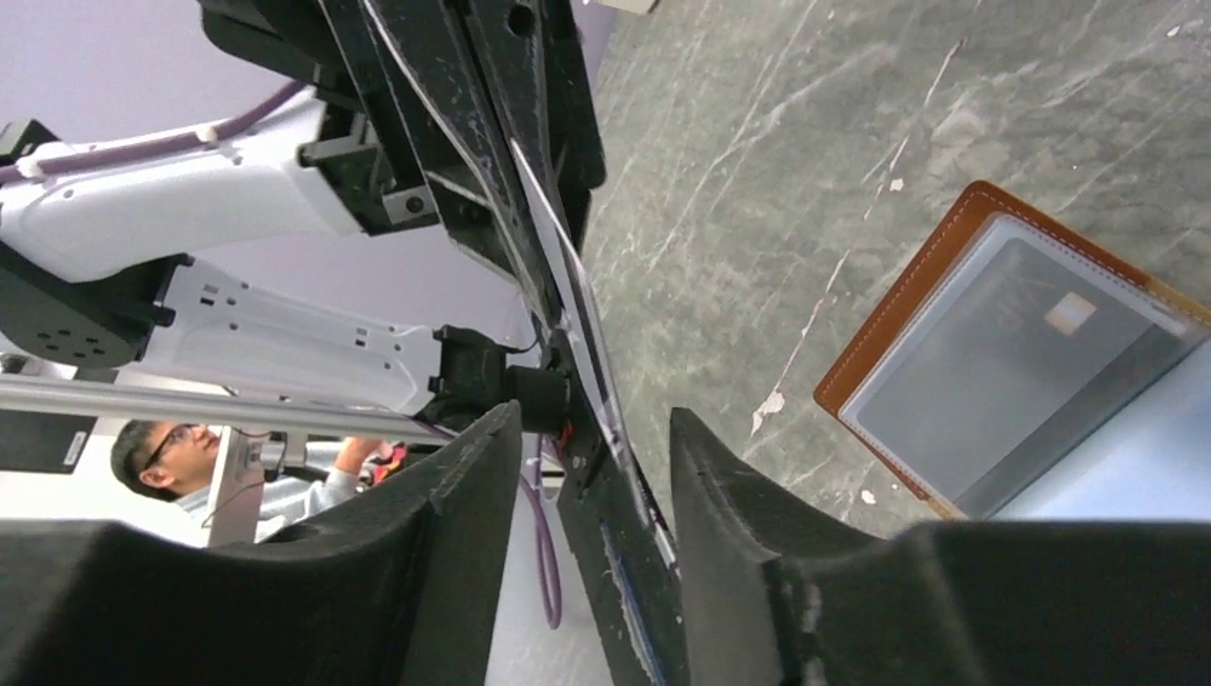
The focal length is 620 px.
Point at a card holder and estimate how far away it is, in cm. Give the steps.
Position in the image: (1023, 332)
Edge pixels: (913, 492), (1099, 245)
Apparent span = sqrt((1099 - 913)^2 + (492 - 245)^2) = 309 px
True span ≈ 10.2 cm
Distance from the camera = focal length * true span / apparent span = 620 * 10.2 / 309 = 20.5 cm
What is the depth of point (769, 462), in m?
0.337
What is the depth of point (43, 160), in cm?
32.7
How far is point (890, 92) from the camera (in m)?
0.299
